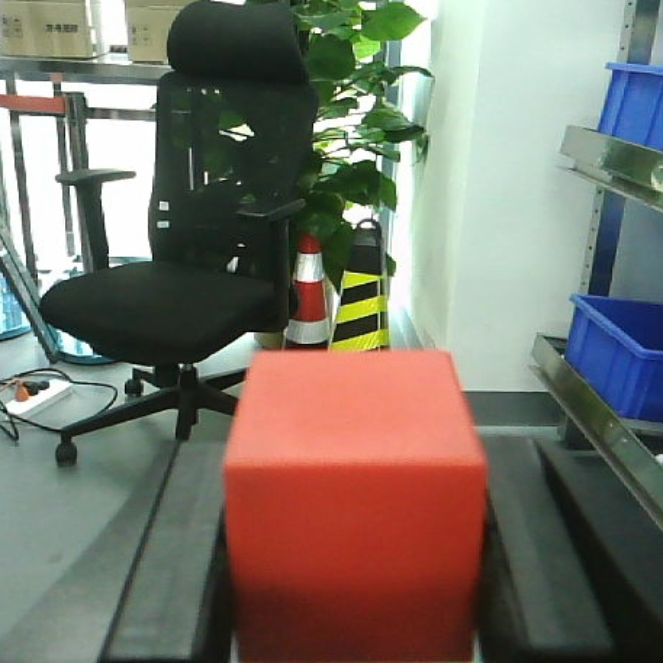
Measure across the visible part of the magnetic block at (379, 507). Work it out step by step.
Real size ≈ 2.9 cm
Edge pixels: (227, 507), (483, 507)
Apparent size = 483 − 227 = 256 px
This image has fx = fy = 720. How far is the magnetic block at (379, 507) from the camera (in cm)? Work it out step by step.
Distance from the camera = focal length × real size ÷ apparent size = 720 × 2.9 ÷ 256 = 8.2 cm
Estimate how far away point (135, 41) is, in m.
2.317
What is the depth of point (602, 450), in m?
1.541
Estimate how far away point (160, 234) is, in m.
2.085
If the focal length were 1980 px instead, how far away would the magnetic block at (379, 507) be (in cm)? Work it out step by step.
Distance from the camera = focal length × real size ÷ apparent size = 1980 × 2.9 ÷ 256 = 22.4 cm
